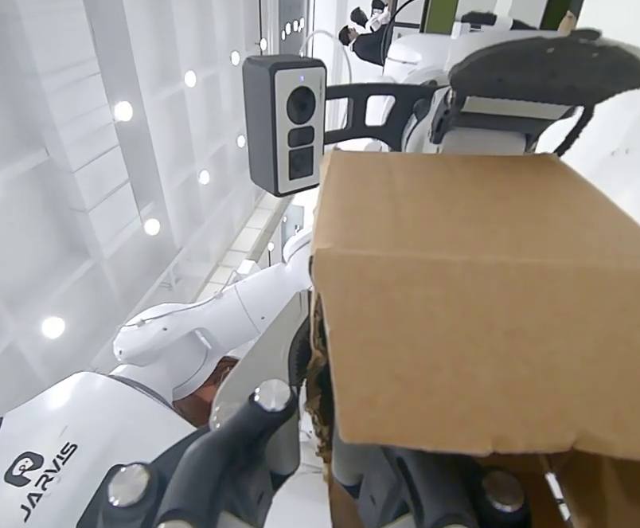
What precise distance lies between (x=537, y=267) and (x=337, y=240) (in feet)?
0.13

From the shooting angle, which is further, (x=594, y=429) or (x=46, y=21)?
(x=46, y=21)

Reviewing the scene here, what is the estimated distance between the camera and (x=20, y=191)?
3.43m

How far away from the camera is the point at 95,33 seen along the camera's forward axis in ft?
13.43

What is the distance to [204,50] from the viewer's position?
5222 millimetres

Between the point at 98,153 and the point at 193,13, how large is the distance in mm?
2311

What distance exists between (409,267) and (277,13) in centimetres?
749.7

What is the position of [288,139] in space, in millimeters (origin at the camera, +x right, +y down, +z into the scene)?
(-17, -64, 197)

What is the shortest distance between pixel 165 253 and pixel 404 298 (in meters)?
5.49

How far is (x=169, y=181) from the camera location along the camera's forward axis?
4964mm

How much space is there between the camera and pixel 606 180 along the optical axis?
0.36 m

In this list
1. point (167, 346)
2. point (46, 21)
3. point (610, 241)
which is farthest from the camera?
point (46, 21)

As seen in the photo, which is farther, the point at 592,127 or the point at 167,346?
the point at 167,346

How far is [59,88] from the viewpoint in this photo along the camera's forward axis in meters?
3.59

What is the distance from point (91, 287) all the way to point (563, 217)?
191.67 inches

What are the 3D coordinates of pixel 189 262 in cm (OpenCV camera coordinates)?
(-190.9, -3.9, 548.2)

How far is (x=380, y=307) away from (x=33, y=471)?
41.6 centimetres

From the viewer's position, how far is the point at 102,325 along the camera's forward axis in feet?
14.30

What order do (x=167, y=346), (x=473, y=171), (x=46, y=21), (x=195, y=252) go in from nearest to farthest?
(x=473, y=171) → (x=167, y=346) → (x=46, y=21) → (x=195, y=252)

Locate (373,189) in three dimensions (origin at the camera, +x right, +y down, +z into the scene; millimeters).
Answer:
(14, -20, 102)

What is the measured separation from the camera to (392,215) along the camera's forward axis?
0.09 m

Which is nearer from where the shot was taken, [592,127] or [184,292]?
[592,127]

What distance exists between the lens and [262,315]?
55.6cm
